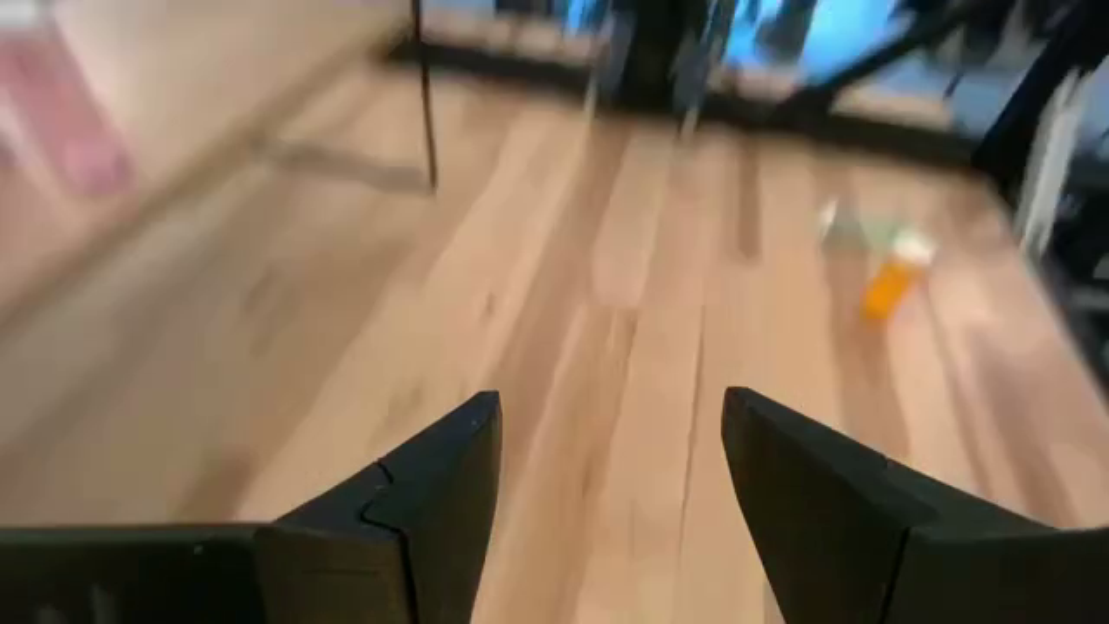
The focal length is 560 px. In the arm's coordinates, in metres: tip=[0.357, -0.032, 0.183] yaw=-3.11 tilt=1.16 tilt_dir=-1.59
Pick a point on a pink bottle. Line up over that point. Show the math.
Pink bottle: pixel (44, 85)
Where the gripper would land: below the image
Error right in the image ≈ -0.195 m
Error up in the image ≈ 0.134 m
Image right, in the arm's axes = (cos(yaw), sin(yaw)) = (cos(-3.11), sin(-3.11)) = (-1.000, -0.032)
Image up, in the arm's axes = (-sin(yaw), cos(yaw)) = (0.032, -1.000)
Move = error right × image right + error up × image up = -0.195 × (-1.000, -0.032) + 0.134 × (0.032, -1.000) = (0.199, -0.128) m
Target = tip + move = (0.357, -0.032) + (0.199, -0.128) = (0.556, -0.160) m
Length of the move = √(0.199² + (-0.128)²) = 0.237 m
Lined up to begin with (within 0.02 m)? 0.237 ≥ 0.02, so no
